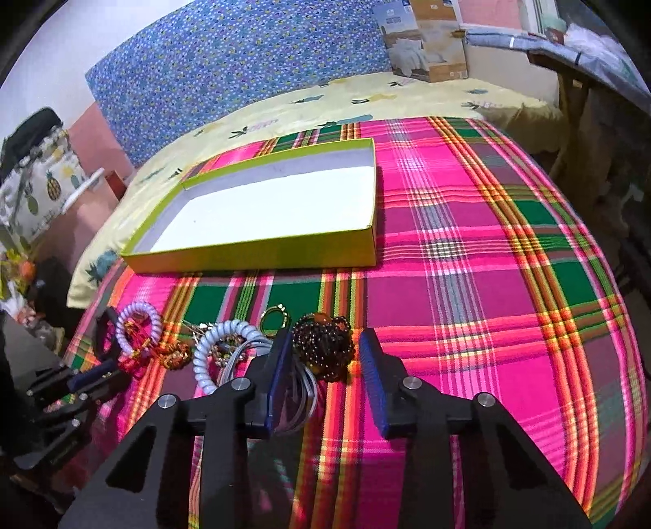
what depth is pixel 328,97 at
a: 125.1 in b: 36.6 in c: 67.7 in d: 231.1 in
b
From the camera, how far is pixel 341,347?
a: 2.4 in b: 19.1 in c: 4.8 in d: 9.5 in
c
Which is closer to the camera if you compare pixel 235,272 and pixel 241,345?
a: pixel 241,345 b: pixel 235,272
a
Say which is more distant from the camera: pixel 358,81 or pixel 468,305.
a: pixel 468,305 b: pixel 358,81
b
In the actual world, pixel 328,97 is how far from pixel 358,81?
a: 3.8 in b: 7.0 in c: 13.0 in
c
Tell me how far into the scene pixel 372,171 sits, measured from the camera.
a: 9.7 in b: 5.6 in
a
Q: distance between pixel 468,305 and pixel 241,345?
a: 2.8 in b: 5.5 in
b
